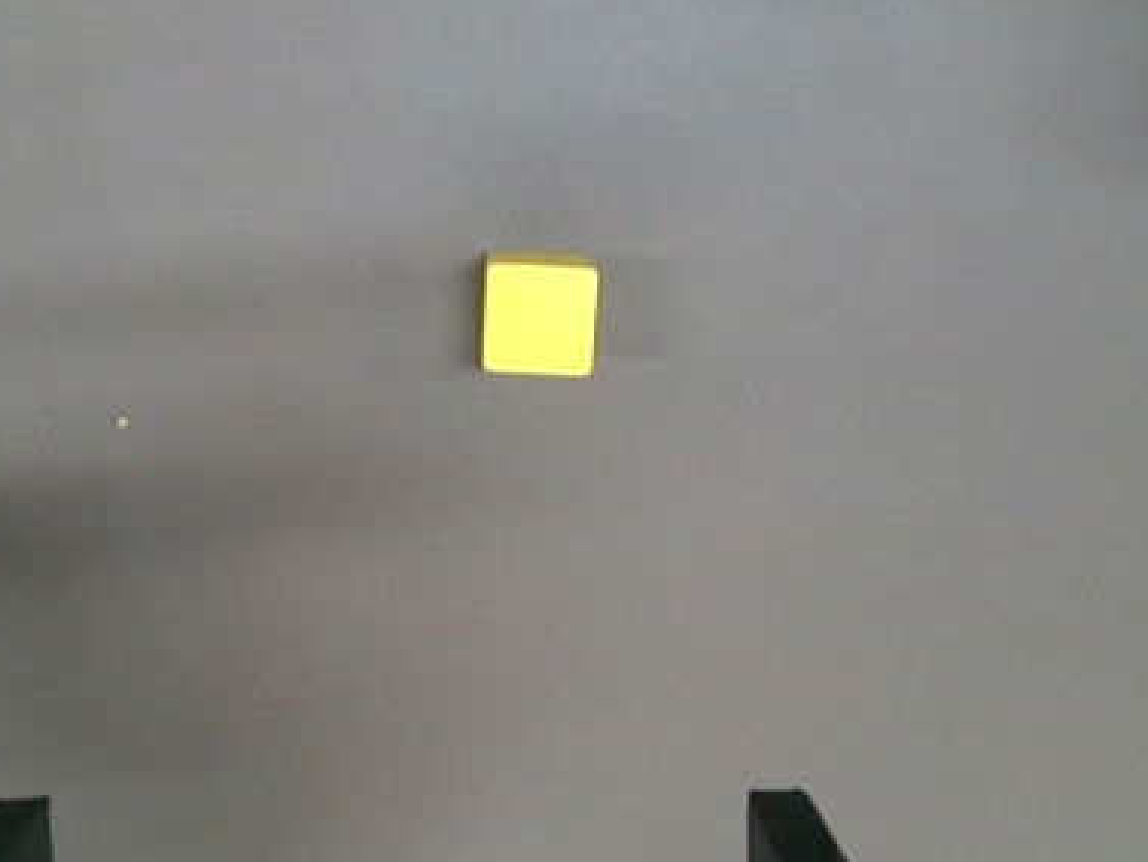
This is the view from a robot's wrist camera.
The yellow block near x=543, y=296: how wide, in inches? 1.9 in
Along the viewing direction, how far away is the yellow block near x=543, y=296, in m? 0.524 m
